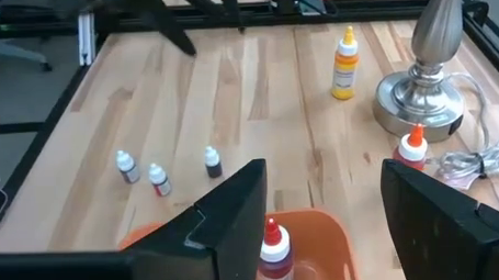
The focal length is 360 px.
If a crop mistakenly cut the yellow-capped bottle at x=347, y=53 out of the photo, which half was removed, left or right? right
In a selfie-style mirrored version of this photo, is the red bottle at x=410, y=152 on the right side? no
